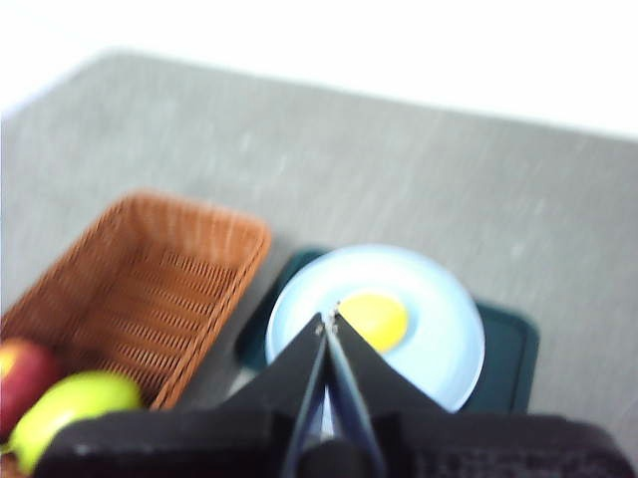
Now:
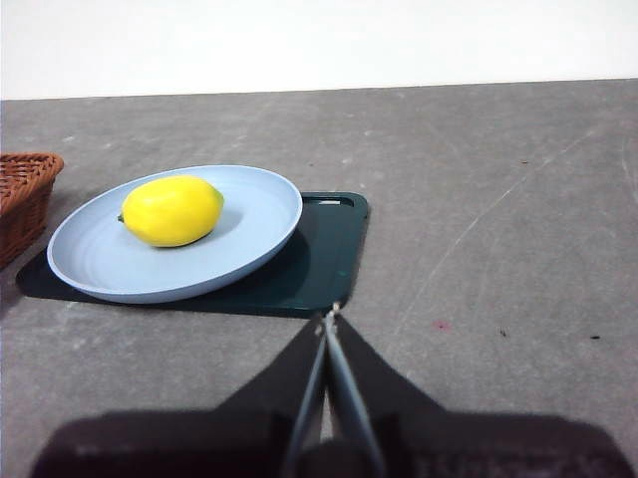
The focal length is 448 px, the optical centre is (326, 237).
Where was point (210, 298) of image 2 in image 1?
hidden
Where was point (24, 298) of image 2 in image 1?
[243, 369]
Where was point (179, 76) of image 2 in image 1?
[345, 74]
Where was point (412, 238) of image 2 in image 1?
[582, 391]
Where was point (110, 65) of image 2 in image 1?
[279, 52]
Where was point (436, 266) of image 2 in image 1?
hidden
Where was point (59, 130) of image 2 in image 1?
[234, 131]
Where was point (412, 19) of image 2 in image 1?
[617, 66]
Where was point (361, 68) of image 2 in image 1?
[541, 101]
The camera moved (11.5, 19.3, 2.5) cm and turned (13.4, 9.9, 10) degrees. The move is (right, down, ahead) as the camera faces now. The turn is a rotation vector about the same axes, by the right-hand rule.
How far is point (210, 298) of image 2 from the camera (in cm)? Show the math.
Match in image 1: hidden, so can't triangulate
Estimated depth ~ 31.6 cm
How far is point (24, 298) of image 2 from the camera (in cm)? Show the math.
Match in image 1: (243, 369)
Lens distortion: small
Corrected for the turn = (243, 369) rotated by (-13.4, -9.9, -10) degrees = (184, 526)
Parallax in y = 526 - 298 = 228 px
Pixels from centre = 526 - 237 = 289 px
Depth = (focal length * move down - pixels from centre * move ahead) / parallax = (448 * 19.3 - 289 * 2.5) / 228 = (8646.4 - 722.5) / 228 = 7923.9 / 228 = 34.8 cm
